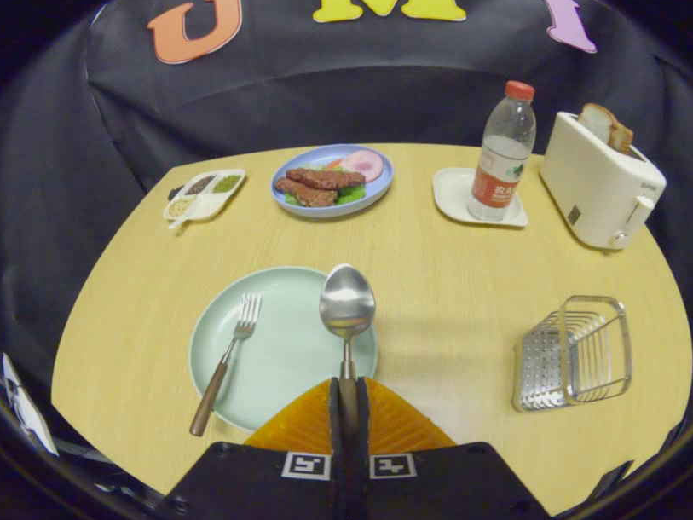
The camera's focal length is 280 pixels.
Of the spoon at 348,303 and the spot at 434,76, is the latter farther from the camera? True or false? true
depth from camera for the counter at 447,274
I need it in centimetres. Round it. 32 centimetres
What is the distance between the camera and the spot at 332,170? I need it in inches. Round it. 18 inches
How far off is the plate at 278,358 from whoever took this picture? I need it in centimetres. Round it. 27 centimetres
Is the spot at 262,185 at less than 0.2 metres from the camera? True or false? false
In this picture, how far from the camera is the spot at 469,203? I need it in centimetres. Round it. 37 centimetres
